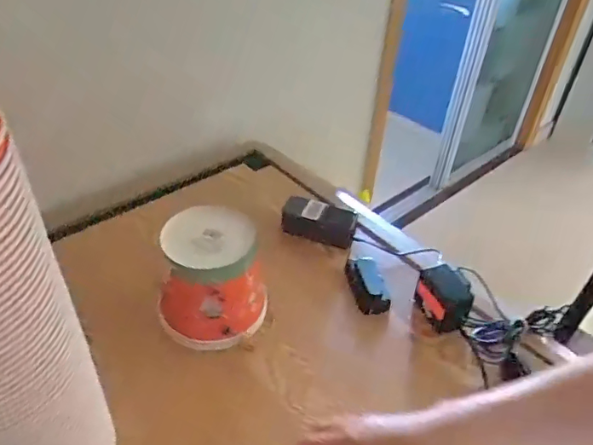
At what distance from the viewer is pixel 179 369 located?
69.9 cm

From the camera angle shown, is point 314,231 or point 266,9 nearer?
point 266,9

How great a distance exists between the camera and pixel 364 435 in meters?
0.46

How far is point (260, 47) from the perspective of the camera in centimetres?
82.5

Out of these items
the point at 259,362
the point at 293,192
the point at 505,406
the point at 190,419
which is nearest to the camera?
the point at 505,406

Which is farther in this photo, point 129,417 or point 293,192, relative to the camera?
point 293,192

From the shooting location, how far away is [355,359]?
2.476 ft

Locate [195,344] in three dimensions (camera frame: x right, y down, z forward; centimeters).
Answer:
(-14.4, 17.4, 72.6)

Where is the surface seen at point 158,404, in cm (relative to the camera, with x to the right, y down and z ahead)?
(-17.9, 23.5, 66.0)

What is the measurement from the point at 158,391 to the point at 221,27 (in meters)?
0.55

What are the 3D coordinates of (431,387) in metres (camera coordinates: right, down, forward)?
(0.189, 0.231, 0.732)

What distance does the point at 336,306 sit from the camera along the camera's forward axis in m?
0.81

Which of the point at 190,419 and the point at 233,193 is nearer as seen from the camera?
the point at 190,419

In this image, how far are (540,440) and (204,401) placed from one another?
1.304 feet

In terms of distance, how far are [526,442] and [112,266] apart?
30.46 inches

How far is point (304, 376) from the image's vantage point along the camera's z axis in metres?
0.72

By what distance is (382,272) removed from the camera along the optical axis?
0.86 metres

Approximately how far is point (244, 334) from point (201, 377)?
0.272 feet

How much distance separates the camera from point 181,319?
71.8cm

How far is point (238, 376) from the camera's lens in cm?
70.2

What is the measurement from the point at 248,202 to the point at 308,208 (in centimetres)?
21.0

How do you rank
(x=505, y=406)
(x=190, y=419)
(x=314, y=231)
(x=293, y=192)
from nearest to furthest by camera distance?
(x=505, y=406) < (x=190, y=419) < (x=314, y=231) < (x=293, y=192)

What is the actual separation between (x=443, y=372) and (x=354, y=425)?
0.32m
